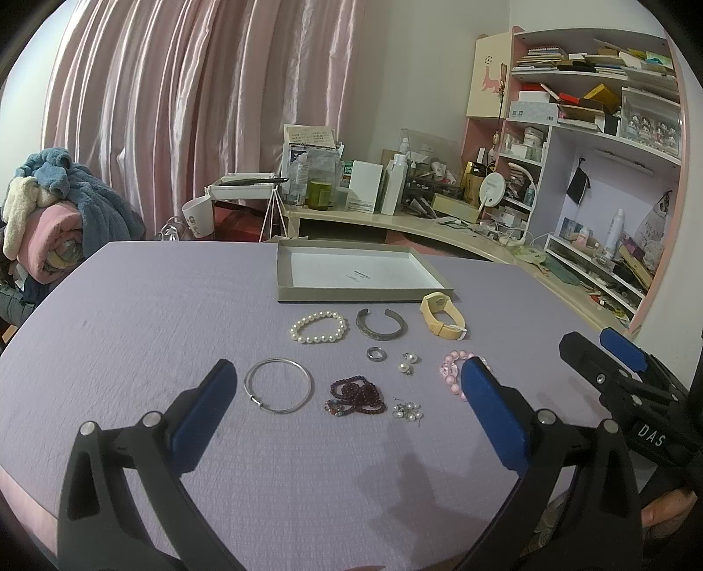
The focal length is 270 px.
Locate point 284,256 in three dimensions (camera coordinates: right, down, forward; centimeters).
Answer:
(-12.7, -5.9, 51.2)

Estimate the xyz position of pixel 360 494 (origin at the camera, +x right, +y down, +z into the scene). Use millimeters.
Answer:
(8, 164, 167)

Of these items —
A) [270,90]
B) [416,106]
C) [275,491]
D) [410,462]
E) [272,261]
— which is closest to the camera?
[275,491]

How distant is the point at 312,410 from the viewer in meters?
0.235

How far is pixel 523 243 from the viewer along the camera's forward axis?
931 millimetres

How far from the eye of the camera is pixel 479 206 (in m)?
1.135

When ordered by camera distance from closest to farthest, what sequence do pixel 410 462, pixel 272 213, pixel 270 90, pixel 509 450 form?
pixel 509 450 < pixel 410 462 < pixel 272 213 < pixel 270 90

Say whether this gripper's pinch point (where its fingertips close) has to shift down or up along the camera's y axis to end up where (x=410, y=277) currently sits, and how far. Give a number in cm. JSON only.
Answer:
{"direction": "up", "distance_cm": 5.3}

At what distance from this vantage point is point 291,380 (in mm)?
263

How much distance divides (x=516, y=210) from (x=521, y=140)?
1.154ft

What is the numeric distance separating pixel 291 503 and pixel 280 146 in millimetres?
1210

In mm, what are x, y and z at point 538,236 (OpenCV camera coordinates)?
(791, -211, 925)

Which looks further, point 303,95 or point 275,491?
point 303,95

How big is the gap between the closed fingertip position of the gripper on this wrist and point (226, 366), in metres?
0.060

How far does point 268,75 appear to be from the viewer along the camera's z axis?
2.813ft

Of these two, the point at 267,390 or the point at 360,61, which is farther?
the point at 360,61

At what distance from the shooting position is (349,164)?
3.010ft

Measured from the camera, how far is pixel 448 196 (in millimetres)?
1206

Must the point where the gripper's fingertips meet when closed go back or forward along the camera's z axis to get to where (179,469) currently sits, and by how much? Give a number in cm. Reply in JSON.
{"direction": "back", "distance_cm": 7.8}

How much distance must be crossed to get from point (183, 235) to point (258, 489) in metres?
0.967

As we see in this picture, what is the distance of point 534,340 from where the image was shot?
39.0 cm

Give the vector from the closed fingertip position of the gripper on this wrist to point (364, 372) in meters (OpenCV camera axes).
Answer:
(0.016, 0.061, 0.159)

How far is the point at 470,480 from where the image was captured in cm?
17.9

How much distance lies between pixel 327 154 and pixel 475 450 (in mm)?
929

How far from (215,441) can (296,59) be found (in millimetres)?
1300

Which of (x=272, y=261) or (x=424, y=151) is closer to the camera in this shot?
(x=272, y=261)

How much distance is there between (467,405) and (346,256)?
1.246 feet
